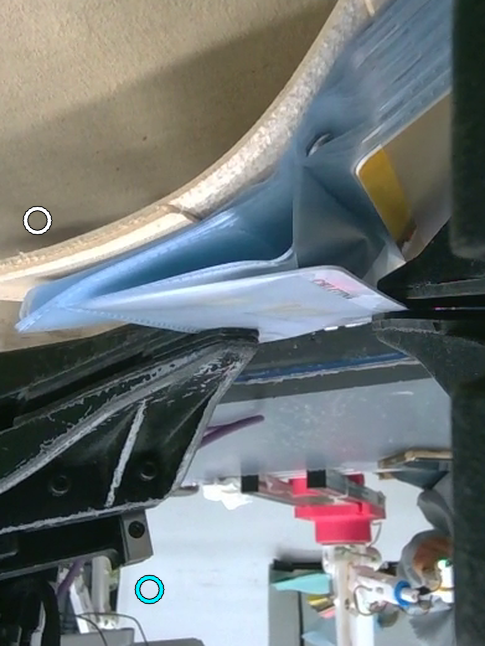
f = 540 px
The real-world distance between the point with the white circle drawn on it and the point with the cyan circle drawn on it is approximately 3232 millimeters.
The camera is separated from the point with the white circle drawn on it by 221 millimeters.
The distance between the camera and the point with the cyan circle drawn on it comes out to 3047 millimeters.
